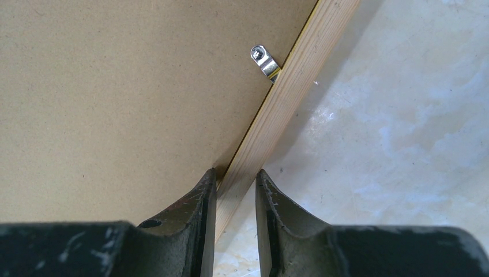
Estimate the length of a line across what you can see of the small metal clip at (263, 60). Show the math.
Real size ≈ 1.9 cm
Edge pixels: (253, 47), (277, 77)
Size in the image = sqrt((277 - 253)^2 + (77 - 47)^2) = 38 px
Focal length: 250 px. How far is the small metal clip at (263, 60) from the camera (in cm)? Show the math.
Distance = focal length * real size / size in the image = 250 * 1.9 / 38 = 12.5 cm
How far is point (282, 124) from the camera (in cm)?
13.0
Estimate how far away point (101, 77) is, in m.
0.14
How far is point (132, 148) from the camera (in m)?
0.15
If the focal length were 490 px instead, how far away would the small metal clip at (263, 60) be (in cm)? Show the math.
Distance = focal length * real size / size in the image = 490 * 1.9 / 38 = 24.5 cm
